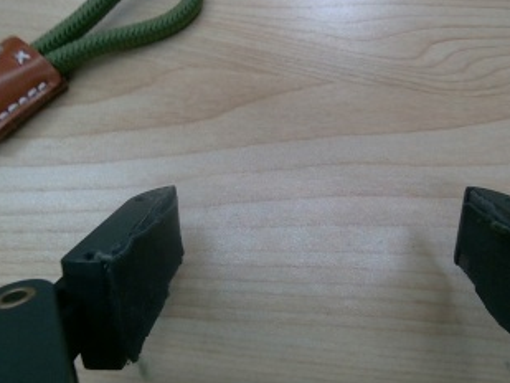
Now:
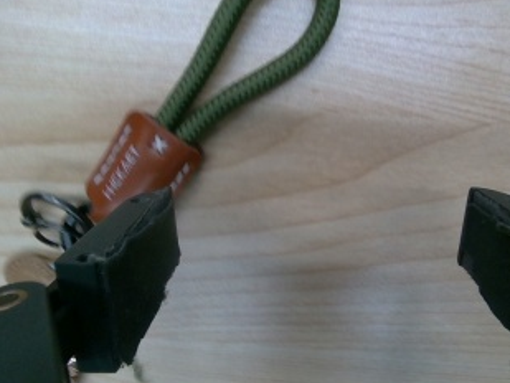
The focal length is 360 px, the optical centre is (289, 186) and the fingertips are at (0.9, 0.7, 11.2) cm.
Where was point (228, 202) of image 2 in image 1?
[80, 133]
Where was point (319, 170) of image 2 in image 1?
[176, 110]
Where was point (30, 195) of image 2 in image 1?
out of view
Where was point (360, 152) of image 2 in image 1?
[216, 97]
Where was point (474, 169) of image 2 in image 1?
[324, 115]
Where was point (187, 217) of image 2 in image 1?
[31, 145]
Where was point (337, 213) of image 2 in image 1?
[189, 148]
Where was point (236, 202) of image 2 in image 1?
[88, 133]
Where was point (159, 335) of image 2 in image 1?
out of view
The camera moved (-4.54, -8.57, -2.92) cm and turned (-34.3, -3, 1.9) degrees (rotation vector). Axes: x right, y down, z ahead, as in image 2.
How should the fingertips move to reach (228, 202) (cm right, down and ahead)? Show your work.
In image 1: (80, 133)
Lens distortion: small
Corrected for the turn = (80, 133) rotated by (34.3, 3, -1.9) degrees = (35, -128)
Disparity in y = -128 - 202 = -330 px
Pixels from centre = -128 - 186 = -314 px
Depth = (focal length × move down - pixels from centre × move ahead) / disparity = (360 × (-8.57) - (-314) × (-2.92)) / (-330) = (-3085.2 - 916.88) / (-330) = -4002.08 / (-330) = 12.1 cm
Right of the camera = (x - centre x) × depth / focal length = (228 - 289) × 12.1 / 360 = -2.1 cm
Down from the camera = (y - centre y) × depth / focal length = (202 - 186) × 12.1 / 360 = 0.5 cm
Offset = (right, down, depth) - fingertips = (-2.1, 0.5, 12.1) - (0.9, 0.7, 11.2) = (-3.0, -0.2, 0.9) cm
Would the fingertips close on that exact spot? maybe
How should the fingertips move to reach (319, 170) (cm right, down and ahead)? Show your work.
In image 1: (176, 110)
Lens distortion: small
Corrected for the turn = (176, 110) rotated by (34.3, 3, -1.9) degrees = (148, -178)
Disparity in y = -178 - 170 = -348 px
Pixels from centre = -178 - 186 = -364 px
Depth = (focal length × move down - pixels from centre × move ahead) / disparity = (360 × (-8.57) - (-364) × (-2.92)) / (-348) = (-3085.2 - 1062.88) / (-348) = -4148.08 / (-348) = 11.9 cm
Right of the camera = (x - centre x) × depth / focal length = (319 - 289) × 11.9 / 360 = 1.0 cm
Down from the camera = (y - centre y) × depth / focal length = (170 - 186) × 11.9 / 360 = -0.5 cm
Offset = (right, down, depth) - fingertips = (1.0, -0.5, 11.9) - (0.9, 0.7, 11.2) = (0.1, -1.2, 0.7) cm
Would the fingertips close on that exact spot? maybe
